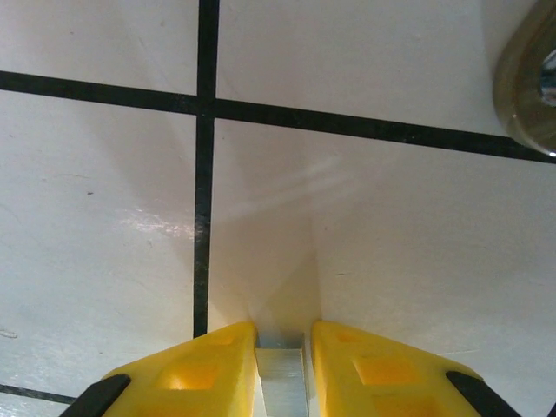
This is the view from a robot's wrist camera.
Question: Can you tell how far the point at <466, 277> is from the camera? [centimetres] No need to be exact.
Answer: The camera sees the point at <466, 277> at a depth of 8 centimetres.

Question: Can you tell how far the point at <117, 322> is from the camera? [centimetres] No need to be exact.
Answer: The camera sees the point at <117, 322> at a depth of 10 centimetres.

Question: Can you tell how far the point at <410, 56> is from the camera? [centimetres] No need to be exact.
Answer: The camera sees the point at <410, 56> at a depth of 6 centimetres.

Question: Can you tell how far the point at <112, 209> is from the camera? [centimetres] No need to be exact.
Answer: The camera sees the point at <112, 209> at a depth of 8 centimetres.

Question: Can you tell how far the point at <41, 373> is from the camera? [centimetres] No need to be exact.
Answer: The camera sees the point at <41, 373> at a depth of 11 centimetres.

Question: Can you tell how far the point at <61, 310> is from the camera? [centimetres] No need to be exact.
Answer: The camera sees the point at <61, 310> at a depth of 10 centimetres.

